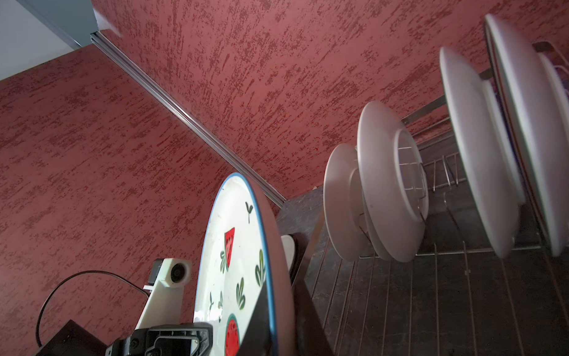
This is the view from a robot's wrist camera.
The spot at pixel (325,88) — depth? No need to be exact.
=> about 50 cm
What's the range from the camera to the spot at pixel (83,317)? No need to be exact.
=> about 56 cm
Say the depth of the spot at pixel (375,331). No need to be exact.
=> about 29 cm
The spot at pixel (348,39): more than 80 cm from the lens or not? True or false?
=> false
